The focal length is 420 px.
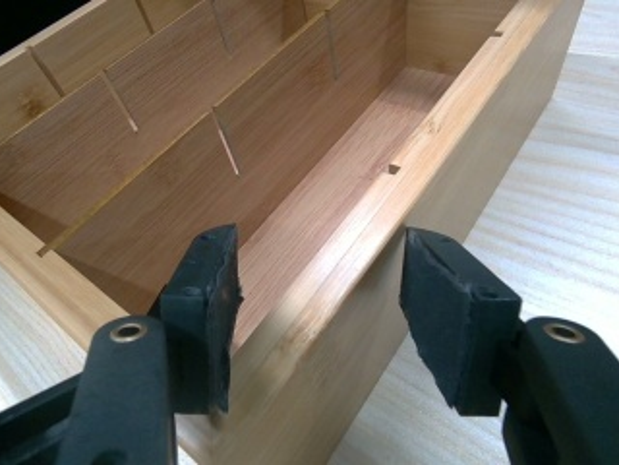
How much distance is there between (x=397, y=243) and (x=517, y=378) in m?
0.04

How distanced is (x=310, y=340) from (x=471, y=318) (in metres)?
0.03

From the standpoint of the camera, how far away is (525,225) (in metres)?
0.18

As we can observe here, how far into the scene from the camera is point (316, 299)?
0.08 meters

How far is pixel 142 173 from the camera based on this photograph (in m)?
0.12

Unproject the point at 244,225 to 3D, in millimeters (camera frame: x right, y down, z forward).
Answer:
(-30, -3, 193)

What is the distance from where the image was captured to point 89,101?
171mm

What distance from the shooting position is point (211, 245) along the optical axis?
3.11 inches

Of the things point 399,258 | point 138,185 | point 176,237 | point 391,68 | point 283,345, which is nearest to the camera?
point 283,345

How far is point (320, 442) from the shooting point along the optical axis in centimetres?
11.2

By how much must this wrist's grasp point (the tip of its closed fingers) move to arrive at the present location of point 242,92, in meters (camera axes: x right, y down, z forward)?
(-0.026, -0.057, 0.037)

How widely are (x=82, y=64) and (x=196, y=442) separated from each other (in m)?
0.20

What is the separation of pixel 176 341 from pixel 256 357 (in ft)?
0.06

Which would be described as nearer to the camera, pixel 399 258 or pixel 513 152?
pixel 399 258

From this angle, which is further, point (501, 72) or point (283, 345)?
point (501, 72)

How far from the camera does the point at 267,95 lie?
164 mm

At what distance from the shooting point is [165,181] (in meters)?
0.13

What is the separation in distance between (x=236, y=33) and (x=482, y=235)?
0.539 ft

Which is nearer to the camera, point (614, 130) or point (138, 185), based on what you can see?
point (138, 185)

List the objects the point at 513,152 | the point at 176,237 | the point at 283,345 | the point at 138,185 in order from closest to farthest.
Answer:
the point at 283,345 < the point at 138,185 < the point at 176,237 < the point at 513,152

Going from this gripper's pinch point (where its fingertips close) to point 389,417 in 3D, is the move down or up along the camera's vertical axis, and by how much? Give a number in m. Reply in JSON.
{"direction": "down", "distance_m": 0.057}

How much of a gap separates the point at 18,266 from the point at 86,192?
0.309 feet

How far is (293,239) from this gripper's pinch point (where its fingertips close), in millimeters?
87

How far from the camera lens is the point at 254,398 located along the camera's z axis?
72mm

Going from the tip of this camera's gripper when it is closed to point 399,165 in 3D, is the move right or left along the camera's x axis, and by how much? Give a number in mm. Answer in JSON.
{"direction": "right", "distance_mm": 18}

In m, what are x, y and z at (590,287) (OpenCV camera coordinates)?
(0.106, 0.021, 0.164)

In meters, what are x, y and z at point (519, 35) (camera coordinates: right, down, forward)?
(0.062, -0.059, 0.128)
